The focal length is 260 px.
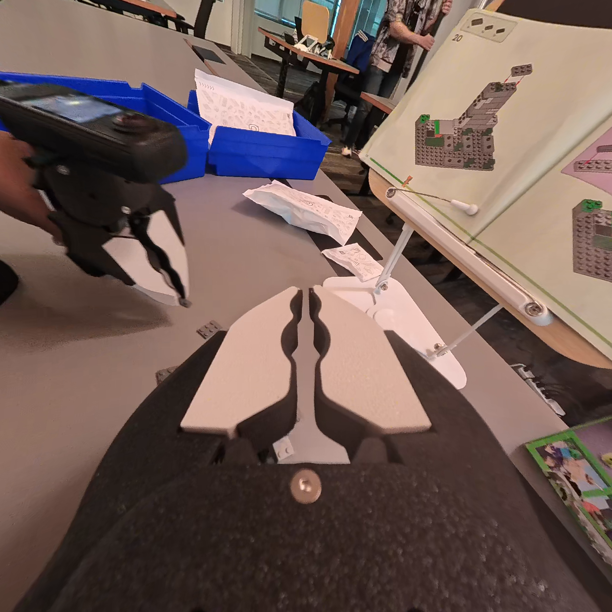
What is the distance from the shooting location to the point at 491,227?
0.816ft

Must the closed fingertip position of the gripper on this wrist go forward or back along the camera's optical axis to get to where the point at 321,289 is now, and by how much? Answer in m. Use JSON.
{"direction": "back", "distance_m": 0.022}

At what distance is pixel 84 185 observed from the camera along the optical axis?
18.5 cm

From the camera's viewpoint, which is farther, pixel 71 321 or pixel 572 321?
pixel 71 321

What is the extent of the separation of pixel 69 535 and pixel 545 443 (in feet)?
1.424

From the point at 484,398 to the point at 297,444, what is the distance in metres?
0.280

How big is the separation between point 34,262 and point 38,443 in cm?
22.7

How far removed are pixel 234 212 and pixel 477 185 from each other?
1.311 feet

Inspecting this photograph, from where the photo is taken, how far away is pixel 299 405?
28.5 cm

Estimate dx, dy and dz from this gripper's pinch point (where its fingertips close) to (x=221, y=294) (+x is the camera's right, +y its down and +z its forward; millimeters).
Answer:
(-118, -8, 214)

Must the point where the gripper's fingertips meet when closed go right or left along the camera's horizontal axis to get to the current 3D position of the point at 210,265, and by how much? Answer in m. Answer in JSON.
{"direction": "left", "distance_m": 0.145}

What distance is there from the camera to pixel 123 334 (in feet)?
0.935

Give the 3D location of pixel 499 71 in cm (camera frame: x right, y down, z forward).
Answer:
(19.3, -23.3, 25.5)

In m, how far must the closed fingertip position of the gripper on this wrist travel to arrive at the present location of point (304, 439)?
0.188

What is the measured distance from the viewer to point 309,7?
2.415m

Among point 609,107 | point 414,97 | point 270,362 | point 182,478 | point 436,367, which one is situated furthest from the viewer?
point 436,367

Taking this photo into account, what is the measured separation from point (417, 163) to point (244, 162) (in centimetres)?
41.7

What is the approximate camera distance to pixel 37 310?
0.276 meters

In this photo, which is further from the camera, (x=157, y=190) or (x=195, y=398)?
(x=157, y=190)

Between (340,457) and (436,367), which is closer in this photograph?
(340,457)

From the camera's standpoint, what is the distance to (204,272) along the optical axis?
0.378 m

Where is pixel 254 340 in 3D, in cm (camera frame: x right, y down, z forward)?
(-1.8, 1.2, 9.1)

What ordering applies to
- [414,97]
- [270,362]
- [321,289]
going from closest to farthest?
1. [270,362]
2. [321,289]
3. [414,97]

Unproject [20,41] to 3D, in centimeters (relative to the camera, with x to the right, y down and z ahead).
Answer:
(-71.9, -66.5, 64.7)

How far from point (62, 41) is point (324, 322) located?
4.041 ft

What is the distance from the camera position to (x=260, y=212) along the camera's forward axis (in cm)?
52.5

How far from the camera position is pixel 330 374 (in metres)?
0.078
